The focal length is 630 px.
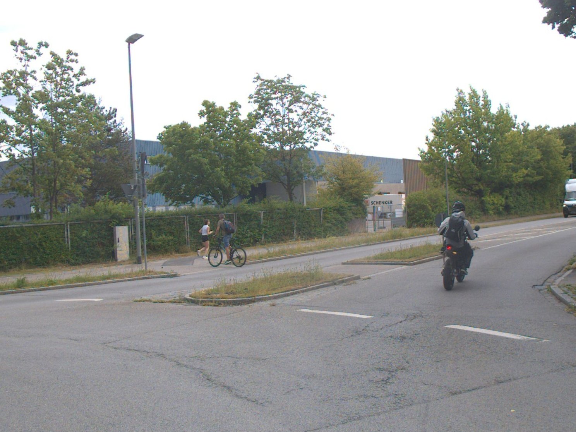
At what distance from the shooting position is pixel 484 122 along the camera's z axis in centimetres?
5975

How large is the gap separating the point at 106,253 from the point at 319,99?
16373mm

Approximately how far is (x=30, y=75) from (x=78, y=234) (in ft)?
22.9

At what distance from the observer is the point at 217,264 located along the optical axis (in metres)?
22.5

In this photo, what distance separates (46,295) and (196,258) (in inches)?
378

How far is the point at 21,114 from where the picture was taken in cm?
2741

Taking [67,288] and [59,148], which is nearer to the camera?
[67,288]

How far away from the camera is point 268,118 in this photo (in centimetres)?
3709

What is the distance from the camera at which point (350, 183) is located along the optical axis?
40887 millimetres

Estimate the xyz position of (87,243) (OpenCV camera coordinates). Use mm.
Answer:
(-8583, 1123, 26631)

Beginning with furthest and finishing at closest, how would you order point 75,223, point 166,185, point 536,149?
1. point 536,149
2. point 166,185
3. point 75,223

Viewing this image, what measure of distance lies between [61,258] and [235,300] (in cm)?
1542

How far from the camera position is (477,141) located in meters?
55.8

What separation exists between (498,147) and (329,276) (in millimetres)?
42397

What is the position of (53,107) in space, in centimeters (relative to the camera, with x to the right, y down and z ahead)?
(-1067, -472, 2826)

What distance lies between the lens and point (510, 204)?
6113 cm

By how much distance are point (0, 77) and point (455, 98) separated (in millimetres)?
41619

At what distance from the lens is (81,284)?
18.1m

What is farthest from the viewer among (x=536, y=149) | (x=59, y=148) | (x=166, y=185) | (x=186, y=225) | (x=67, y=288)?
(x=536, y=149)

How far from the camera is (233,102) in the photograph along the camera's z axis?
33319 mm

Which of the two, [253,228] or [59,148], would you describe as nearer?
[59,148]

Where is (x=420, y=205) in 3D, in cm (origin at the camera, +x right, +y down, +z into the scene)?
(1001, -78, 4737)
